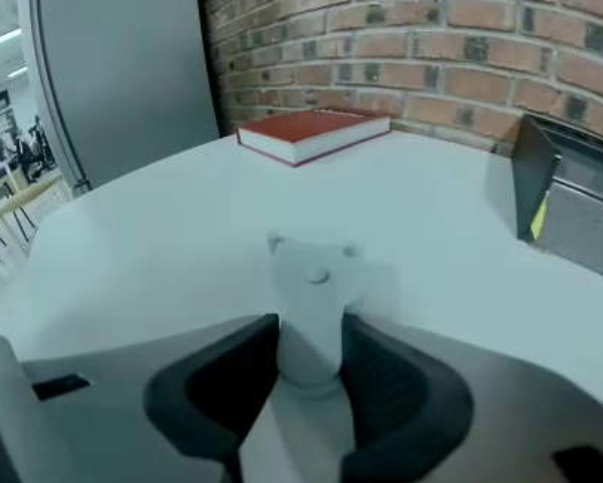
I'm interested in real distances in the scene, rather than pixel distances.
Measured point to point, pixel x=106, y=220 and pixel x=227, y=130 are 77 cm apart.
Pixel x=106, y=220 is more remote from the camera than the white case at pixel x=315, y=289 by 12 cm.
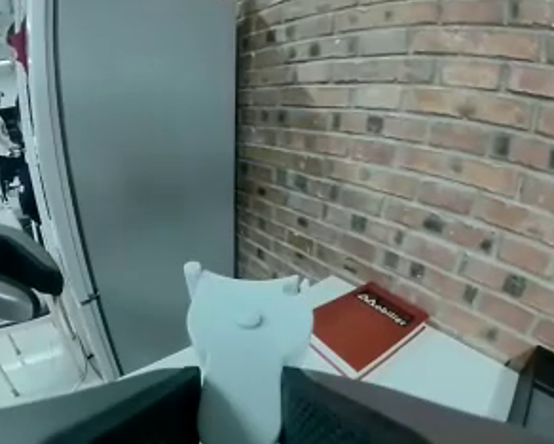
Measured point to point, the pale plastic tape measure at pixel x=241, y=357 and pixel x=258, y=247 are 92 cm apart.
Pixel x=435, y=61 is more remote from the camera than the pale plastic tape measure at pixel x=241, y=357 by 38 cm.
